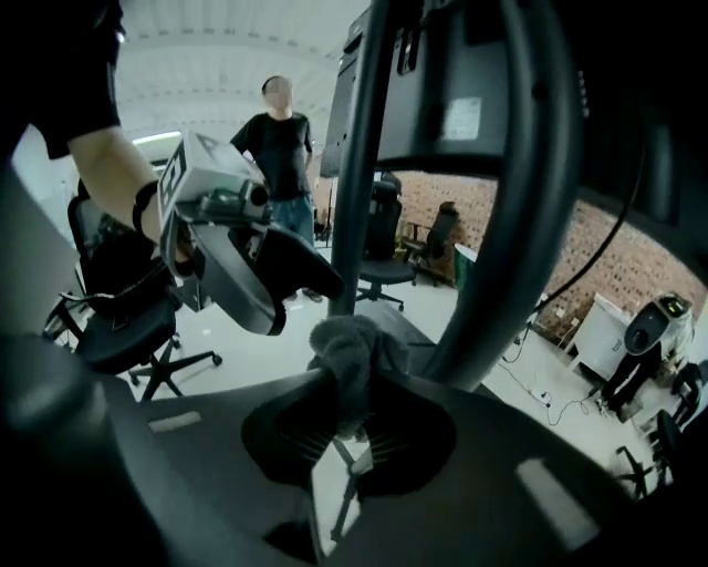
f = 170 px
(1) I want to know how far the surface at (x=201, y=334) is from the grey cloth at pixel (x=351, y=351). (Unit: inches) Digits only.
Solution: 59.4
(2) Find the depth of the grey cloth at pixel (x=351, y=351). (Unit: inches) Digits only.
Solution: 3.8
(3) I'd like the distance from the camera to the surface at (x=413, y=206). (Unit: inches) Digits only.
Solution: 107.0
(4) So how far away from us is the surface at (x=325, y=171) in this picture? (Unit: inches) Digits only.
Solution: 20.6
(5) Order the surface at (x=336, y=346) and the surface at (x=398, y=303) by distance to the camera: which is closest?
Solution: surface at (x=336, y=346)
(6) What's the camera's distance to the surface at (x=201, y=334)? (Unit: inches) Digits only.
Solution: 38.7
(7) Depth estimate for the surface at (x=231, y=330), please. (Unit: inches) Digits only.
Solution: 43.9
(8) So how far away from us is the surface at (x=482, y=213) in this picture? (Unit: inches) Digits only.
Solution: 73.8
